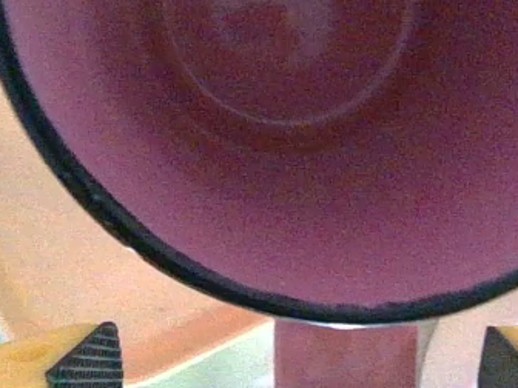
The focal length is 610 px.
Query: Distance of the pink ghost mug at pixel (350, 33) from the gripper fingertips (cm)?
Result: 9.9 centimeters
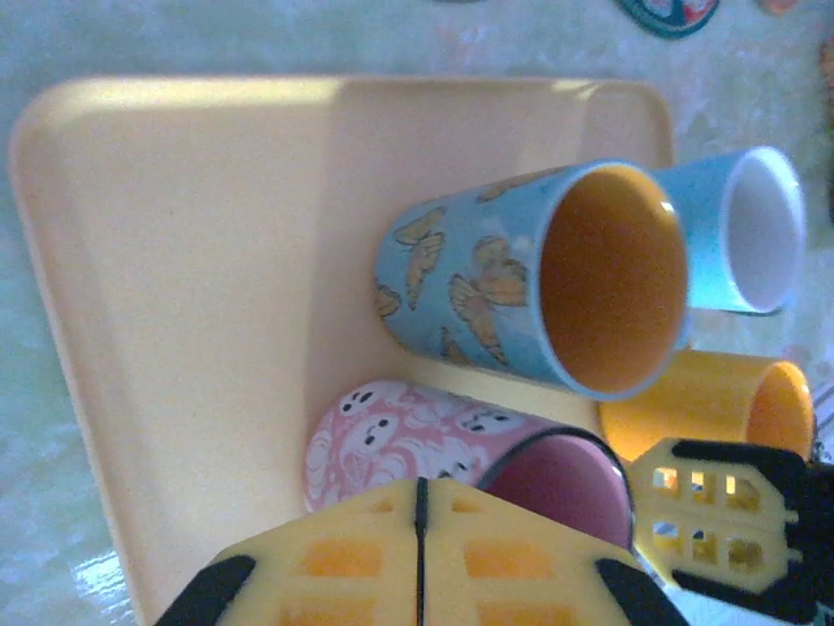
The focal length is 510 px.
Query: Distance of the pink ghost mug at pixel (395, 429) from the gripper fingertips (cm)?
Result: 9.8 centimeters
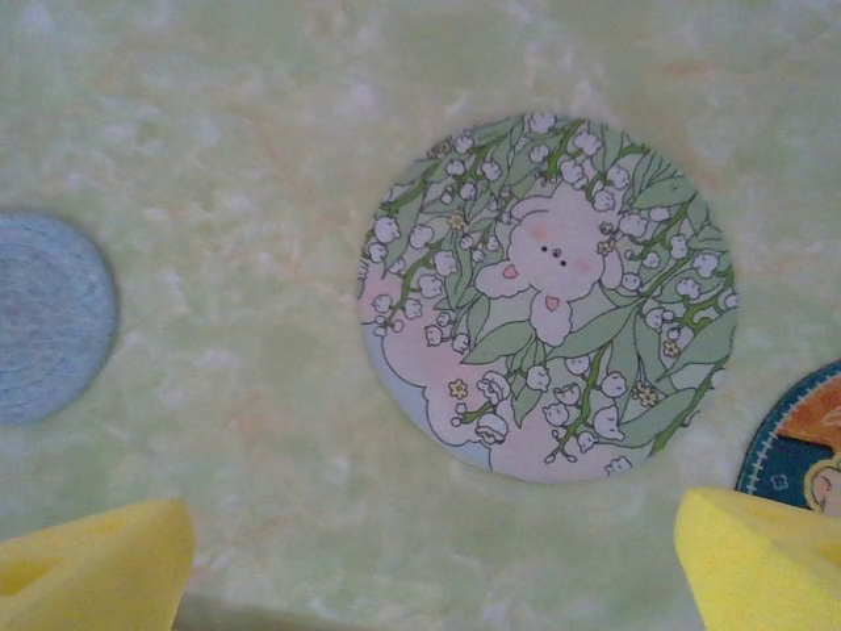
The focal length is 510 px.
Query: Distance of the bear-print coaster at pixel (547, 295) from the gripper fingertips (cm)?
Result: 17.1 centimeters
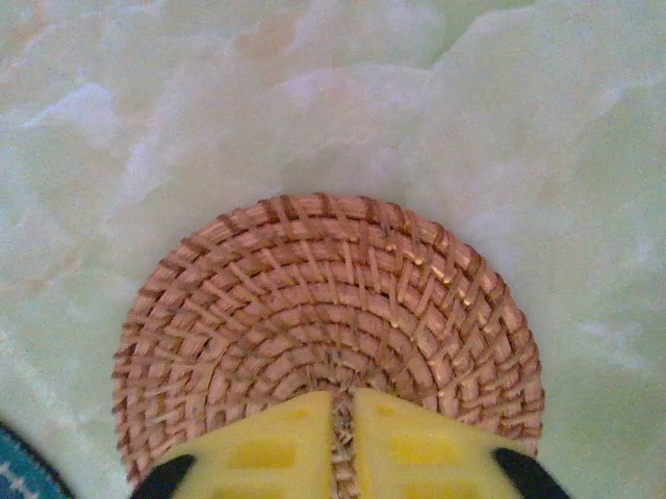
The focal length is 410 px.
Query: Distance of the brown coaster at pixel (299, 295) from the gripper fingertips (cm)?
Result: 2.8 centimeters
